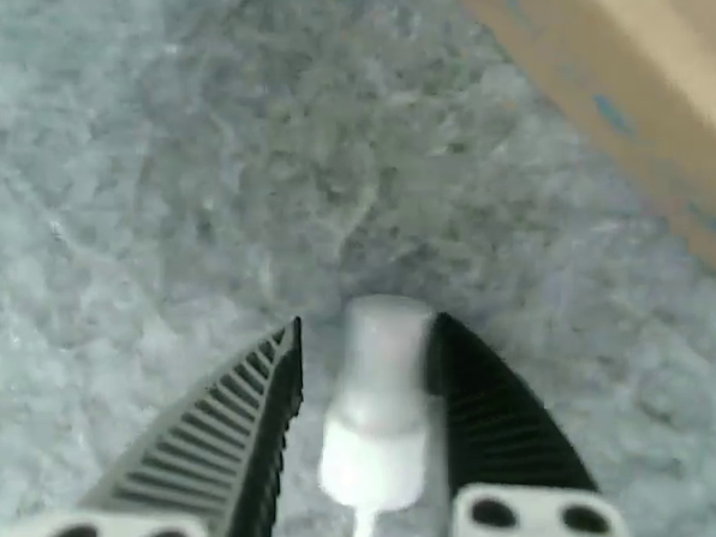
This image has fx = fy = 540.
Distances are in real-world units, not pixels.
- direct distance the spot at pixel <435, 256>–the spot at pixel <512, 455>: 5 centimeters
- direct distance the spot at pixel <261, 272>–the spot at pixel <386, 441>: 5 centimeters
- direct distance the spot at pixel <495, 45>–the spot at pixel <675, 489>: 11 centimeters
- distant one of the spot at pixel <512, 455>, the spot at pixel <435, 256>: the spot at pixel <435, 256>
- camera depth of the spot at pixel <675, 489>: 13 centimeters
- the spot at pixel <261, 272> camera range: 13 centimeters
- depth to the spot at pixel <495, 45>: 11 centimeters
